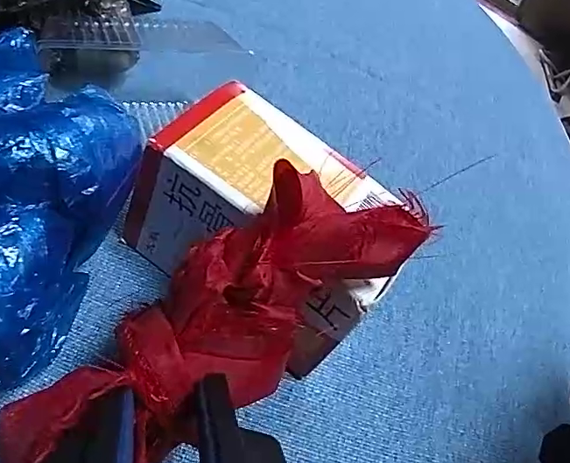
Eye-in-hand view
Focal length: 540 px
Next: the point at [133, 381] or the point at [398, 151], which is closer to the camera?
a. the point at [398, 151] b. the point at [133, 381]
b
Tell me if the point at [95, 196] is nearer to the camera than 30 centimetres.
a. No b. Yes
b
What's the distance to the point at [286, 32] from the camera position?
a. 61.5 centimetres b. 30.8 centimetres
b
